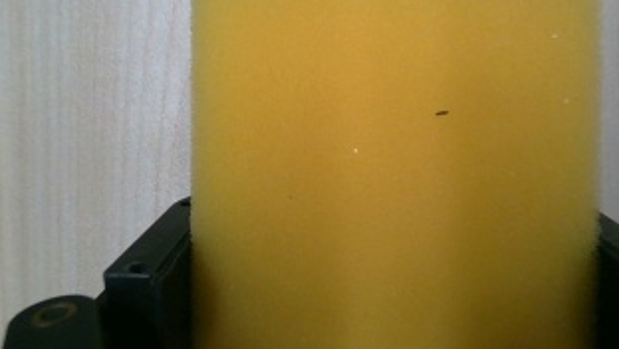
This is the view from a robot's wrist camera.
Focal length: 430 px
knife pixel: not in view
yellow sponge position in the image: (397, 185)
